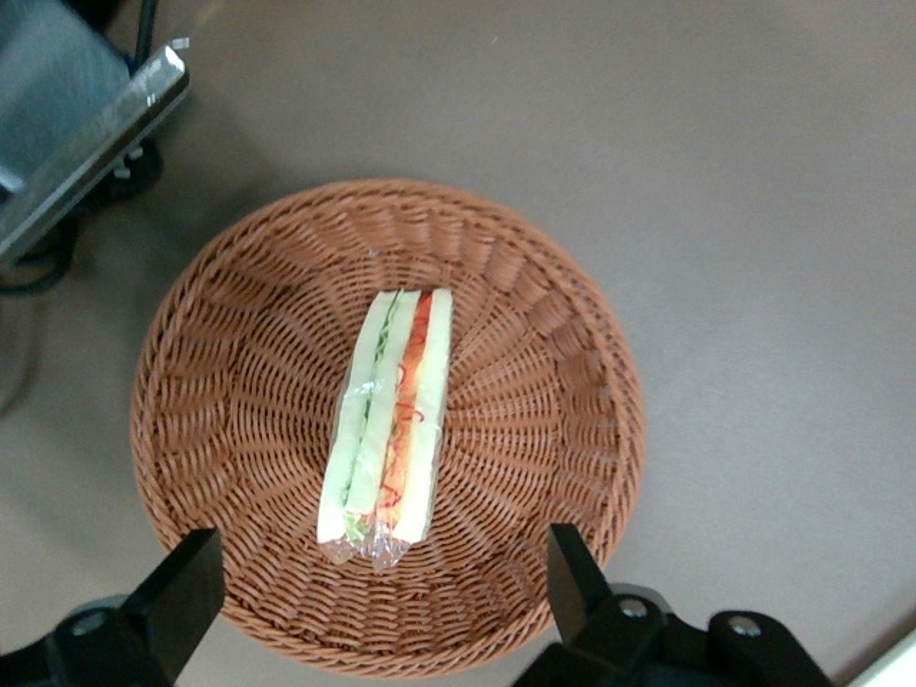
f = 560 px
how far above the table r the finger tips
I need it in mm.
201 mm
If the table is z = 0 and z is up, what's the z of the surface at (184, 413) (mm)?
36 mm
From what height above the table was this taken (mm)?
356 mm
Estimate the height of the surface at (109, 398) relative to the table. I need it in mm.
0 mm
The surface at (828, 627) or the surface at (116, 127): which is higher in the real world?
the surface at (116, 127)
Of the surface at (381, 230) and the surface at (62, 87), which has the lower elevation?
the surface at (381, 230)
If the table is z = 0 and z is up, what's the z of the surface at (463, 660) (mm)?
54 mm
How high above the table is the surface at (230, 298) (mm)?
32 mm
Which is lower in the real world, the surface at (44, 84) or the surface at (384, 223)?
the surface at (384, 223)
